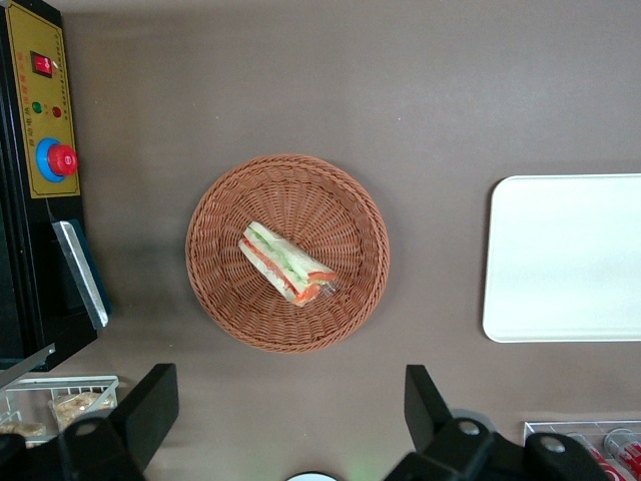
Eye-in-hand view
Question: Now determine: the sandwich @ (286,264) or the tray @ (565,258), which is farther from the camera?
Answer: the tray

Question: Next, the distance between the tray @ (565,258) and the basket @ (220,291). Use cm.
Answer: 53.6 centimeters

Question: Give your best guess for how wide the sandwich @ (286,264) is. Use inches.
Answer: 2.4 inches

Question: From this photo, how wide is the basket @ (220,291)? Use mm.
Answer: 291 millimeters

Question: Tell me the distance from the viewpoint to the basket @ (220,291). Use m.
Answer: 0.596 meters

